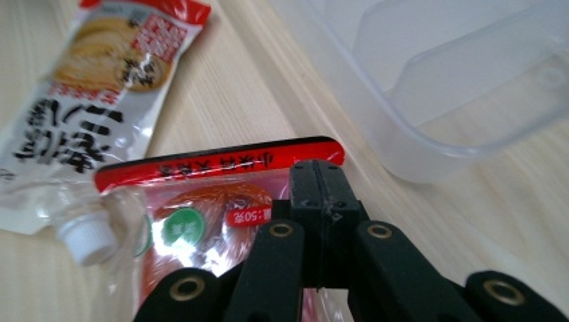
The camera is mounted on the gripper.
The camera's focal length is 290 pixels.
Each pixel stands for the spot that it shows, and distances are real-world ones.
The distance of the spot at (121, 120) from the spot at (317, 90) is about 4.3 inches.
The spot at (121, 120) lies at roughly 6.1 inches from the camera.
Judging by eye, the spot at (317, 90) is 6.7 inches from the camera.
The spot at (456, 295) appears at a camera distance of 2.0 inches.
